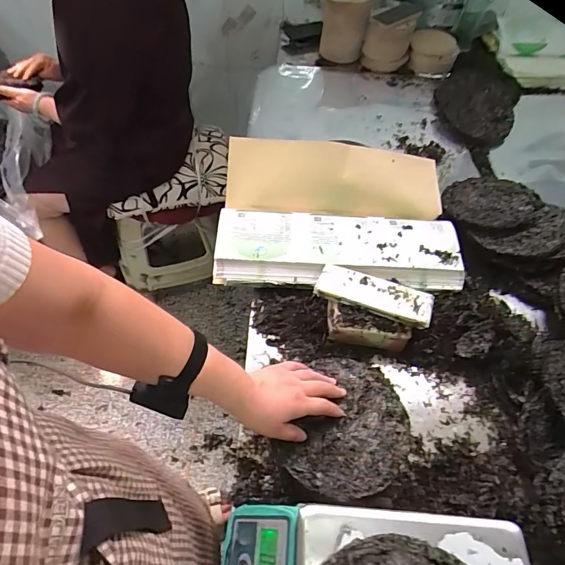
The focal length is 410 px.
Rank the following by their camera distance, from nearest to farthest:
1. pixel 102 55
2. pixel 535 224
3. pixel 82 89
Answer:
pixel 535 224 < pixel 102 55 < pixel 82 89

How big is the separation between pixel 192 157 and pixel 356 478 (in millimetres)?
977

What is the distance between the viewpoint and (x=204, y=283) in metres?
1.54

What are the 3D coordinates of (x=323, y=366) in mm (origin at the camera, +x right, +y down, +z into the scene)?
(64, 132, 640)

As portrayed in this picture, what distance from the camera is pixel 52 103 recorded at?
3.162 feet

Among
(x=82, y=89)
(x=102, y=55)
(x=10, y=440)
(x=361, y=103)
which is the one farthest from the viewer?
(x=361, y=103)

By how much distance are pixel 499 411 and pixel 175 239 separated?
1.33 metres

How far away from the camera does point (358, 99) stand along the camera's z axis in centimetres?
117.2

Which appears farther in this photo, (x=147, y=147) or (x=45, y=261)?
(x=147, y=147)

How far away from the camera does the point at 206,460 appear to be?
1217mm

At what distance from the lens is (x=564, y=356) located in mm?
686

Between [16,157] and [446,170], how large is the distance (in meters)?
1.20

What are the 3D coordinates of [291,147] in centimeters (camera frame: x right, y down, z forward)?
(1.8, -28.4, 86.5)

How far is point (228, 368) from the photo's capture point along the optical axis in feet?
1.63

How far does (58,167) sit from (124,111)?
25.1 centimetres

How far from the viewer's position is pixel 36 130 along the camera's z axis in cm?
131.6

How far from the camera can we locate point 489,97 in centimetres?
109.9

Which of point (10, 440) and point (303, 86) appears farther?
point (303, 86)

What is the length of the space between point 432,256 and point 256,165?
1.380 ft

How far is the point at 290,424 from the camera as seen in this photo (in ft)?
1.78

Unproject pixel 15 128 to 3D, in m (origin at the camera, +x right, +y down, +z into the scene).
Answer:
(-0.804, -0.463, 1.224)

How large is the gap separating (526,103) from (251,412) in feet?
3.99

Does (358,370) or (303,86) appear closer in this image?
(358,370)
